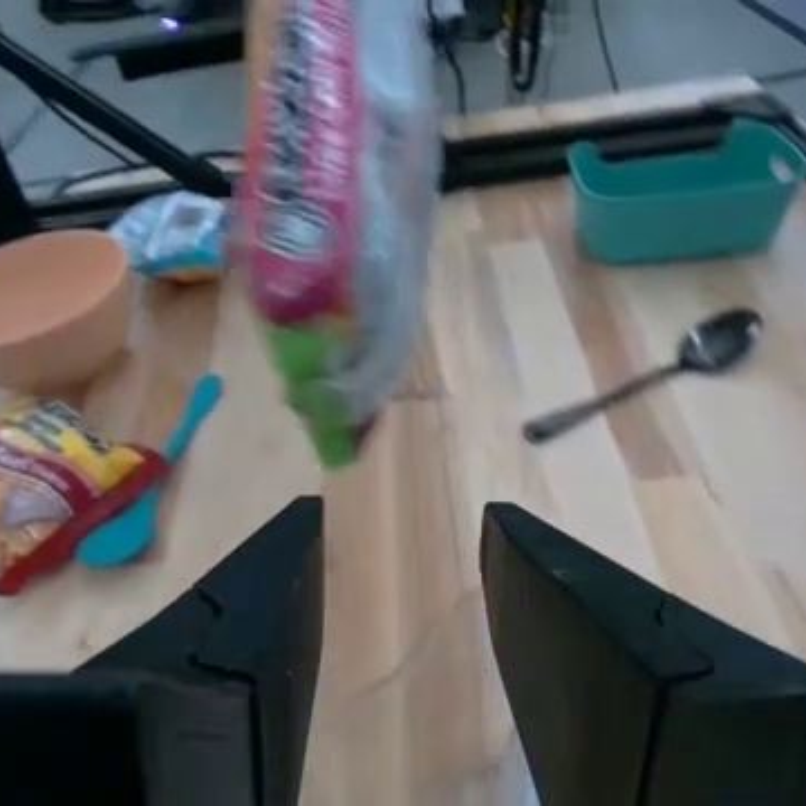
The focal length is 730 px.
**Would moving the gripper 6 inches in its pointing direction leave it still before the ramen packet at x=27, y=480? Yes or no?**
yes

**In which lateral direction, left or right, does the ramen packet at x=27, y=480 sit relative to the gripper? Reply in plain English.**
Aligning the TCP with the ramen packet at x=27, y=480 requires a shift to the left.

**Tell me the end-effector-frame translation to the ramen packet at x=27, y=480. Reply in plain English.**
The TCP reaches the ramen packet at x=27, y=480 after a tool-frame translation of 7.3 inches to the left, 5.0 inches down and 10.7 inches forward.

